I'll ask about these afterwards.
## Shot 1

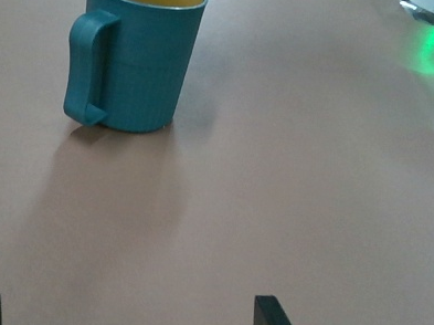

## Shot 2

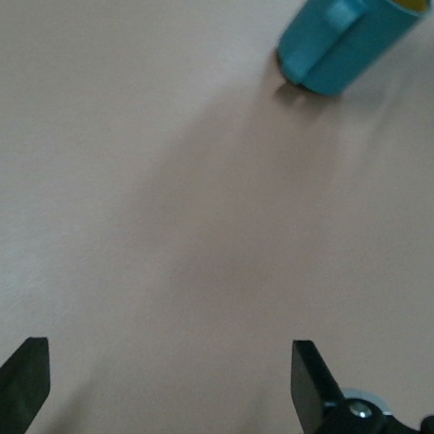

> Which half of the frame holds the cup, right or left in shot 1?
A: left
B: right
A
